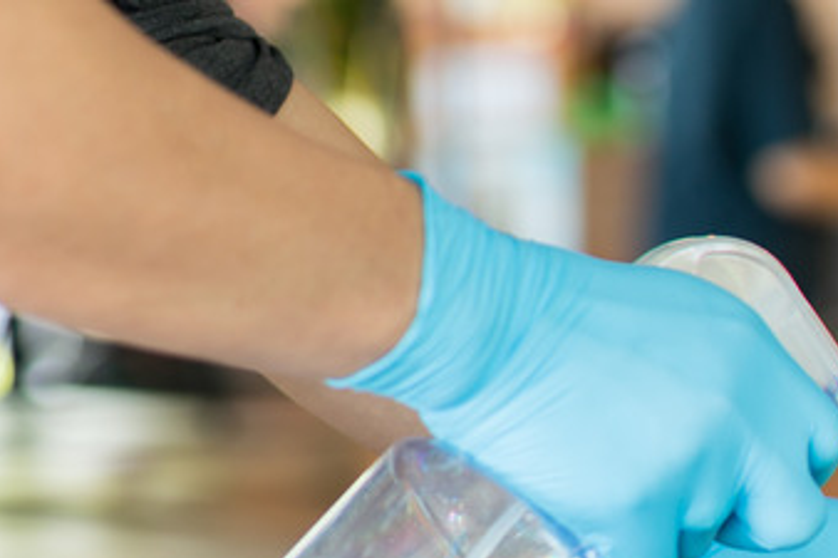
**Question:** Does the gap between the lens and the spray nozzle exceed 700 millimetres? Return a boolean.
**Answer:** True

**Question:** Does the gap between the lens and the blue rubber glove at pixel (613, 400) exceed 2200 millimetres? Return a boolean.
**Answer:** False

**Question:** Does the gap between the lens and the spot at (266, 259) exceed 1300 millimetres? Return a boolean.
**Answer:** False

